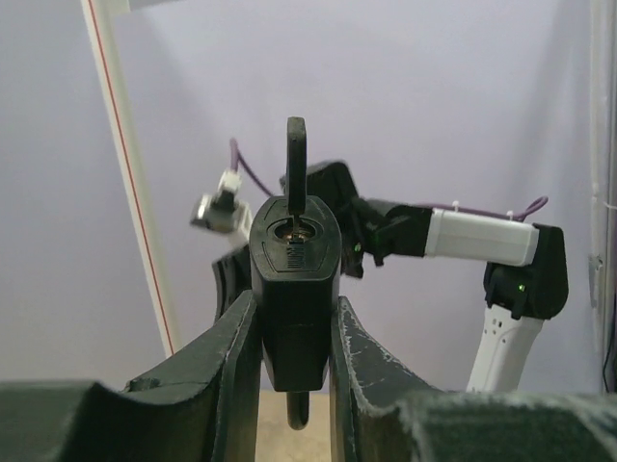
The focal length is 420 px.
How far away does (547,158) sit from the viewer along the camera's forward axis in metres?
0.78

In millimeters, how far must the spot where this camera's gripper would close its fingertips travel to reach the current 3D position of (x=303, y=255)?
37

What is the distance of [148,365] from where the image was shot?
1.08 meters

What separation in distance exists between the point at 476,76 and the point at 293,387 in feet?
2.60

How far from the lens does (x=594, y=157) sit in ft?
2.41

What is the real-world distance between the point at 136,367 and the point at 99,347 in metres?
0.12

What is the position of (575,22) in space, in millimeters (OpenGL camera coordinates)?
(472, 369, -716)

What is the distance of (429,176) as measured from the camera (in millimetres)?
838

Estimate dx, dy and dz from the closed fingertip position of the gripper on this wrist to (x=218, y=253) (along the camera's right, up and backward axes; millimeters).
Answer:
(-212, -29, -855)

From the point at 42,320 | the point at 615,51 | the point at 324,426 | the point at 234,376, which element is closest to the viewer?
the point at 234,376

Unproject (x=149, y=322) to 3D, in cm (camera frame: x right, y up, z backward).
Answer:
(-41.7, -24.2, -109.6)

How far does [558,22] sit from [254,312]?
854 mm

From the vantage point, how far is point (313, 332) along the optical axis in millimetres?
121

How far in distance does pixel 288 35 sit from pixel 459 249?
0.59m

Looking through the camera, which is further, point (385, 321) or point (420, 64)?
point (385, 321)

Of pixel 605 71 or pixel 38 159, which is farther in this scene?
pixel 38 159

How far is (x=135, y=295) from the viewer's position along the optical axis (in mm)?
1049

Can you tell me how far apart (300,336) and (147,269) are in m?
0.44

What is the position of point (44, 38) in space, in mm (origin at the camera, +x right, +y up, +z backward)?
(-541, 394, -860)

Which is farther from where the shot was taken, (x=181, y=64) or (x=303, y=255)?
(x=181, y=64)

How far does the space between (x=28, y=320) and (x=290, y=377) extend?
3.713 feet

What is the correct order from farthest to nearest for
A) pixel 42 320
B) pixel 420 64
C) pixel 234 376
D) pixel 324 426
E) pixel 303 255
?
pixel 42 320, pixel 324 426, pixel 420 64, pixel 303 255, pixel 234 376

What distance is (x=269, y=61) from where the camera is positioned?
850 millimetres

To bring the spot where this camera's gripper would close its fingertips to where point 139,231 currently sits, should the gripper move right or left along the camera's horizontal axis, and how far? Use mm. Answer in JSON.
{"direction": "left", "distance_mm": 201}

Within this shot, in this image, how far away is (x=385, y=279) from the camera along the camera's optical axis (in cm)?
89.6

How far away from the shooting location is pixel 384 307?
0.91m

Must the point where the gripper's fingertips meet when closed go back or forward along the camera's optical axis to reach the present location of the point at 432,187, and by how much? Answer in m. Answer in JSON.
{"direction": "forward", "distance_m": 0.693}
